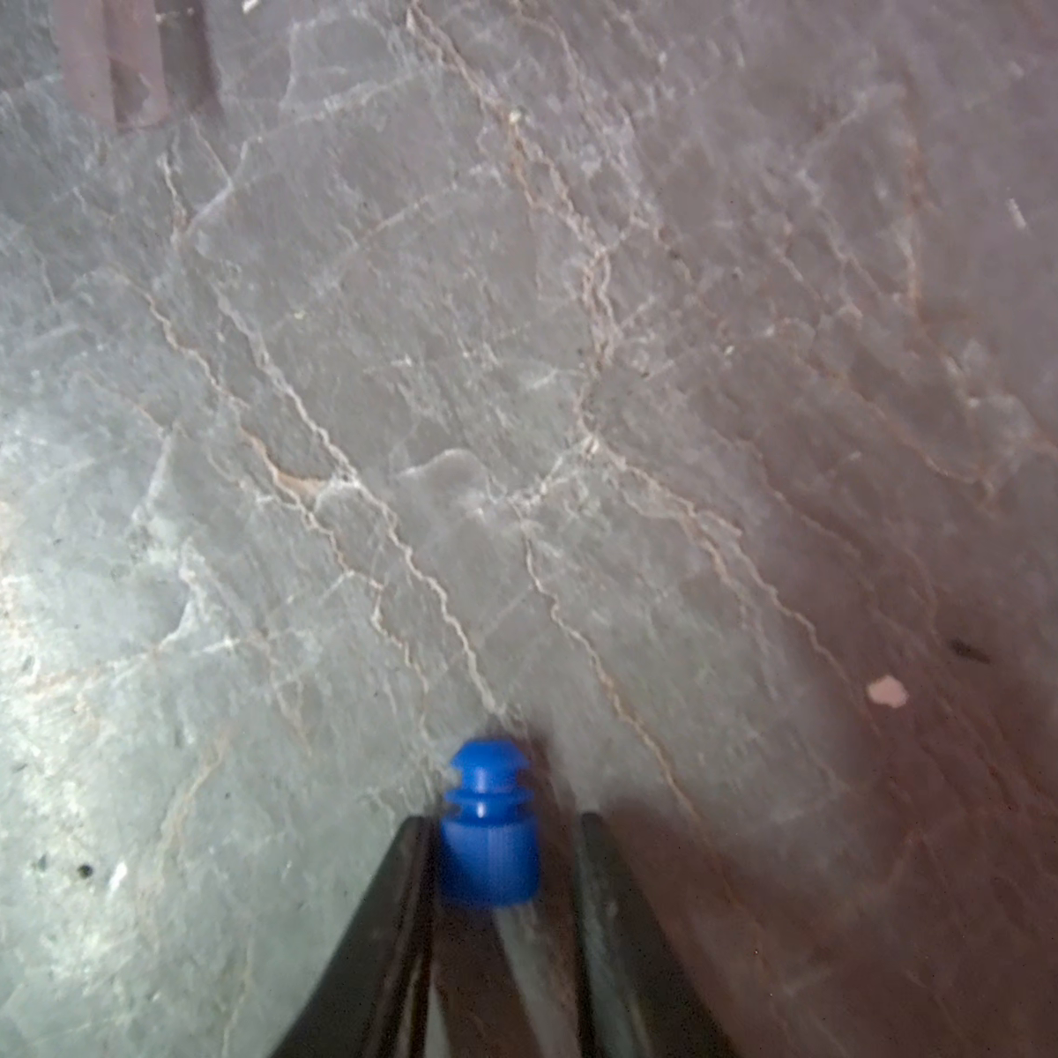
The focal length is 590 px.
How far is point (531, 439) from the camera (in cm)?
11.1
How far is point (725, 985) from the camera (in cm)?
10.3
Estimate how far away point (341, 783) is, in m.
0.101
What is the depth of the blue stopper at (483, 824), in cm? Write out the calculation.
Physical size: about 1.5 cm
Edge pixels: (441, 824), (535, 824)
Size in pixels = 535 - 441 = 94 px
Distance = focal length * physical size / size in pixels = 590 * 1.5 / 94 = 9.4 cm
